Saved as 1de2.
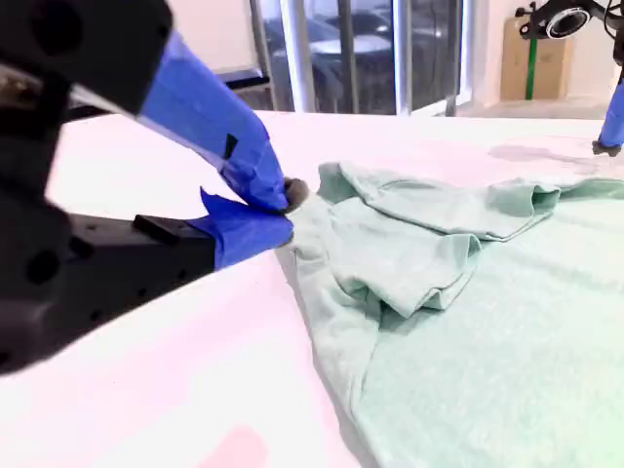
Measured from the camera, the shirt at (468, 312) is 16cm away.
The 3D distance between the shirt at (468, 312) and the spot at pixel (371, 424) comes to 6cm.
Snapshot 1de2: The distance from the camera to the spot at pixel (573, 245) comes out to 20cm.
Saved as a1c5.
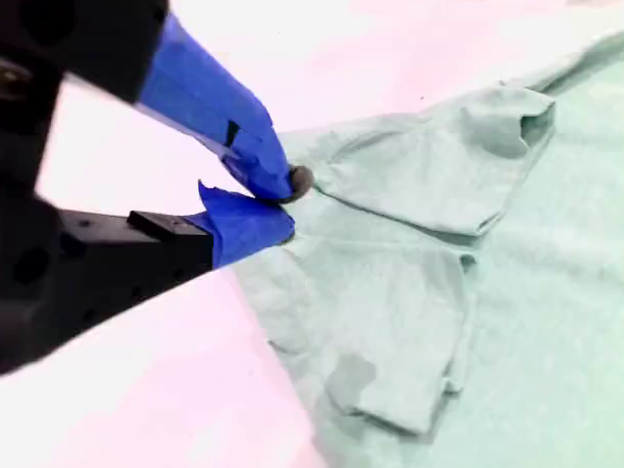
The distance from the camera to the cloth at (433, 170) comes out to 19cm.
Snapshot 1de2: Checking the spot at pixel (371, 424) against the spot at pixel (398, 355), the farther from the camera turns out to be the spot at pixel (398, 355).
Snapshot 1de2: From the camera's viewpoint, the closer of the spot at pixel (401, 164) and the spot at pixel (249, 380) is the spot at pixel (249, 380).
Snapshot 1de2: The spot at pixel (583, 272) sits 18cm from the camera.
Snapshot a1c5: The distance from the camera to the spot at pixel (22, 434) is 26cm.
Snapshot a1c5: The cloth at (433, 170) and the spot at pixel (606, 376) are 11cm apart.
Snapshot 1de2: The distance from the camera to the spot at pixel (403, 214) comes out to 24cm.
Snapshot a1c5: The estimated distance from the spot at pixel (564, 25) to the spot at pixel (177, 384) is 27cm.
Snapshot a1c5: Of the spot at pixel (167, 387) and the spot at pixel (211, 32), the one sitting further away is the spot at pixel (211, 32).
